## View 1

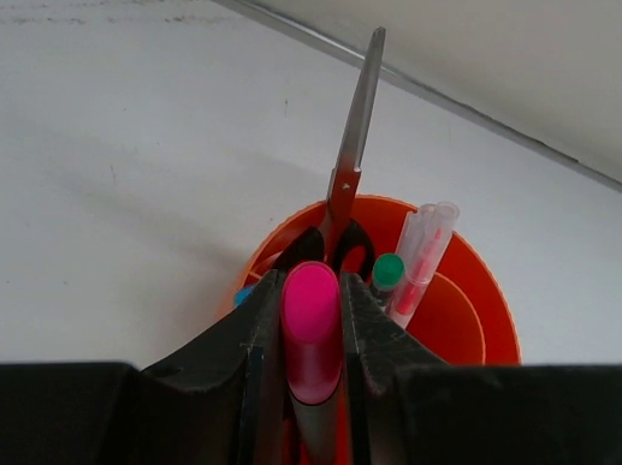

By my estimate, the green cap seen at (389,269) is 17.0 centimeters from the camera.
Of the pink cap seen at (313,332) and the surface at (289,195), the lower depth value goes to the pink cap seen at (313,332).
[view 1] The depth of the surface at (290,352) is 11.3 centimeters.
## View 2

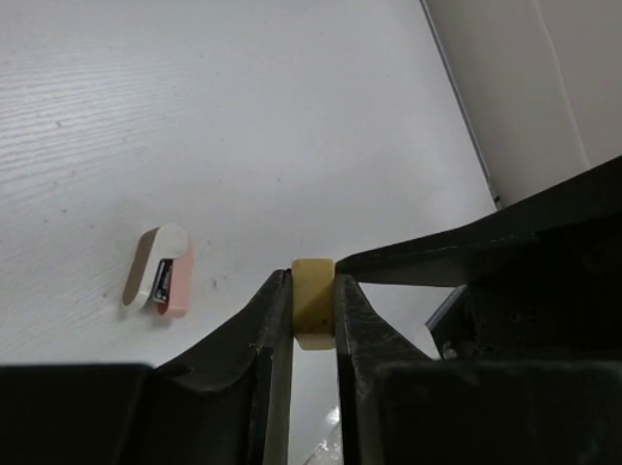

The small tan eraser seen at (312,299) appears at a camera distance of 13.2 centimeters.
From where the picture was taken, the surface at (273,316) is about 10.4 centimeters away.
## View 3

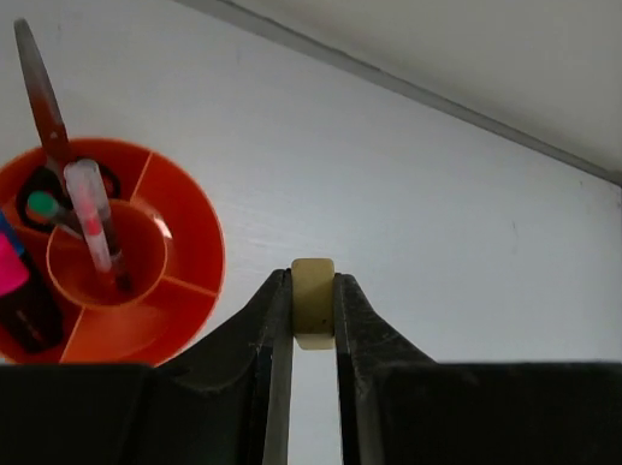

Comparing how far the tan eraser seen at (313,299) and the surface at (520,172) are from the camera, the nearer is the tan eraser seen at (313,299).
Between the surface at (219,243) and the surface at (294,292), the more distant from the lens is the surface at (219,243).
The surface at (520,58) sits 48.0 centimeters from the camera.
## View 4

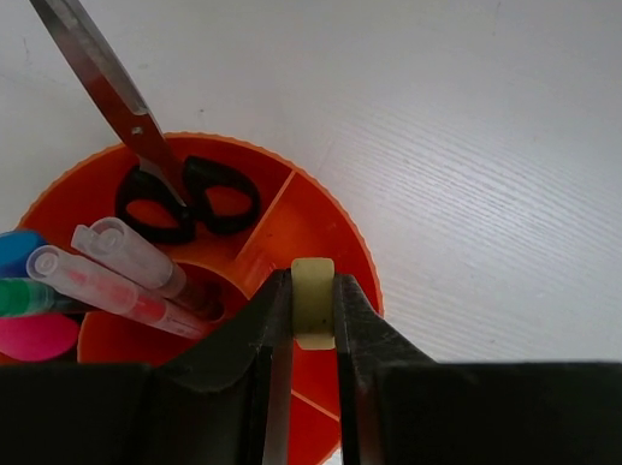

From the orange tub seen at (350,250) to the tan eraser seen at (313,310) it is 5.5 centimeters.
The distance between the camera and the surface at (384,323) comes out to 9.8 centimeters.
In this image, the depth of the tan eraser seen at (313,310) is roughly 13.3 centimeters.
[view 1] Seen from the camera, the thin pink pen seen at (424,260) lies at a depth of 16.3 centimeters.
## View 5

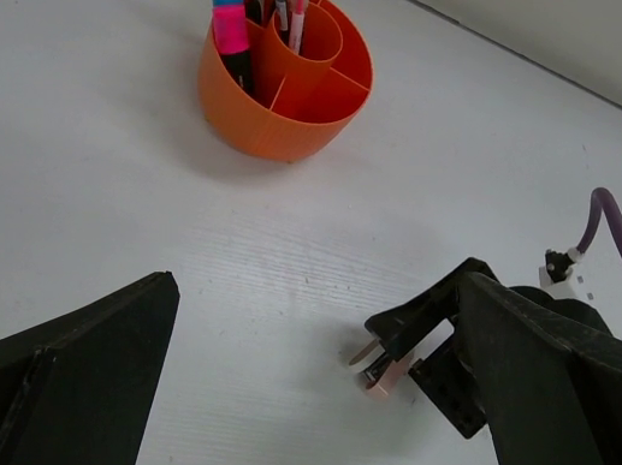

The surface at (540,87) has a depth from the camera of 68.7 centimeters.
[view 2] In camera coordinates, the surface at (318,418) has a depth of 44.1 centimeters.
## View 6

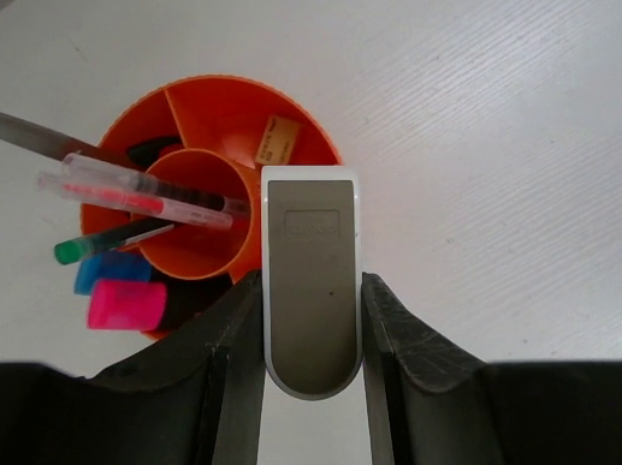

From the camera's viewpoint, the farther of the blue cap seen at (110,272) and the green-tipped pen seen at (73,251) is the blue cap.
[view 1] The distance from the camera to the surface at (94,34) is 31.4 centimeters.
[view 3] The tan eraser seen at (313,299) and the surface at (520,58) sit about 45.9 centimeters from each other.
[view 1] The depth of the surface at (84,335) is 25.1 centimeters.
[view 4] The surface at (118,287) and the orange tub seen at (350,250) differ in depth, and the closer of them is the surface at (118,287).
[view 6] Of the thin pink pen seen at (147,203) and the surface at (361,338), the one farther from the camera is the thin pink pen seen at (147,203).
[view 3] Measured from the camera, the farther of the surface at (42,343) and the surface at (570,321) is the surface at (570,321).
